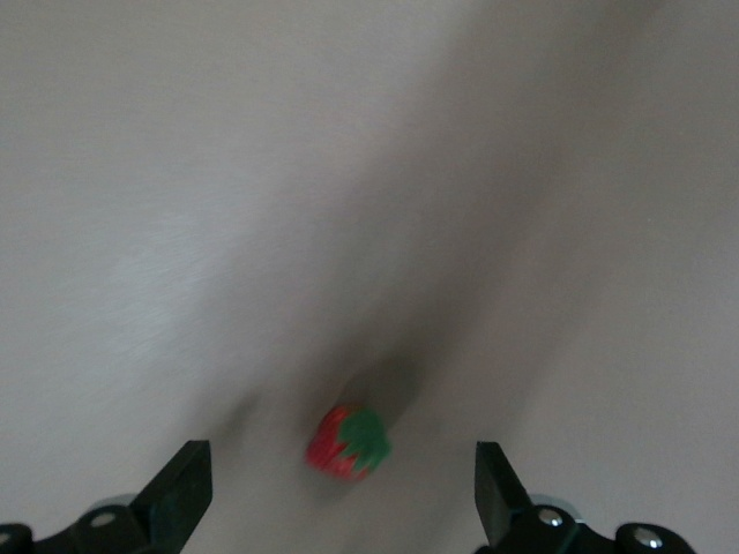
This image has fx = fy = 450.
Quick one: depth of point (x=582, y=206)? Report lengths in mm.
237
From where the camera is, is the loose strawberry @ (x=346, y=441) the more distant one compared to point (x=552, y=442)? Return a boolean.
False
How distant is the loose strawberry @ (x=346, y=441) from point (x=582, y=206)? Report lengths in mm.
170
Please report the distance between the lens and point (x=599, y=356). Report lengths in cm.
23.7
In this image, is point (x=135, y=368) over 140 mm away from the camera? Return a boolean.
True
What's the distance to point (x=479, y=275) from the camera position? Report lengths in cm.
22.4
